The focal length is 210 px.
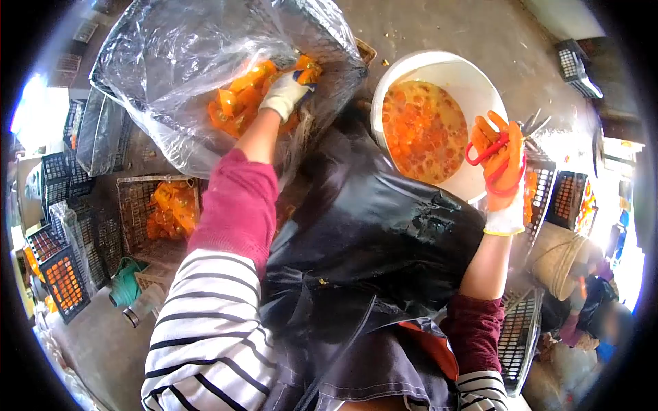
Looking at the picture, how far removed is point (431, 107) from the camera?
1.511 ft

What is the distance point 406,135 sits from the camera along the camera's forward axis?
0.47 meters

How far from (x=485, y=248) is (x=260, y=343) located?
32.6cm

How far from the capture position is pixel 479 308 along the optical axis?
0.23 metres

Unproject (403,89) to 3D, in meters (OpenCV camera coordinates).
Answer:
(0.183, -0.278, 0.454)

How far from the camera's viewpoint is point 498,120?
0.25 m

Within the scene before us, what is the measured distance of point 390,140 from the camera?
18.65 inches

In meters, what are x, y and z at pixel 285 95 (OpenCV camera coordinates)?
(-0.083, -0.194, 0.353)

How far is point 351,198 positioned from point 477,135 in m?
0.23

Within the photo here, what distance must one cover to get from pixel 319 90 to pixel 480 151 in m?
0.35

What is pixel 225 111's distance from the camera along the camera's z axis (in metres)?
0.37

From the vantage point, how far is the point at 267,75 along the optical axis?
441 mm

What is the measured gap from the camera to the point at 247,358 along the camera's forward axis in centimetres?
9.8

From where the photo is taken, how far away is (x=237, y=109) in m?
0.39

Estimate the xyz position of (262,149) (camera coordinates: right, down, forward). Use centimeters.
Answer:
(-10.1, -7.5, 29.5)
